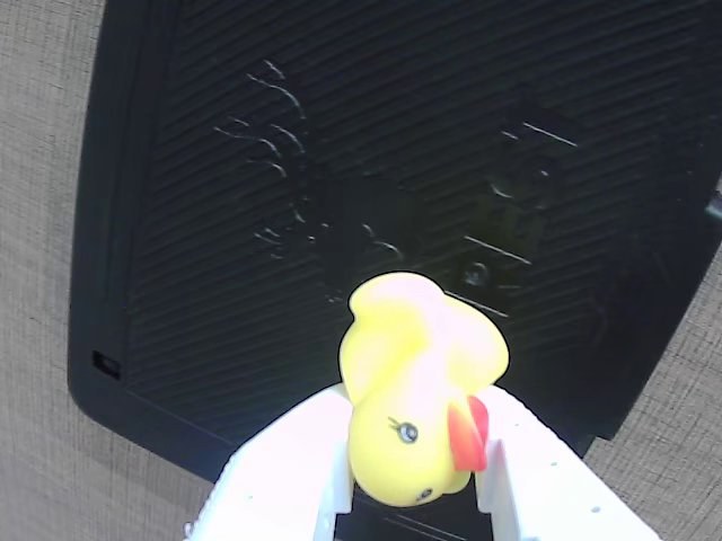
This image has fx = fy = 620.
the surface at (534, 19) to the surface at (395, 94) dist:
2.6 cm
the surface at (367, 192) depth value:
10.6 cm
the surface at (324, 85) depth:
9.9 cm
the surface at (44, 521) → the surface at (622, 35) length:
25.7 cm
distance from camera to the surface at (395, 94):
9.7 cm
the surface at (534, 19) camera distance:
8.8 cm
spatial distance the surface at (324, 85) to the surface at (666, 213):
6.2 cm
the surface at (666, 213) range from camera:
9.6 cm
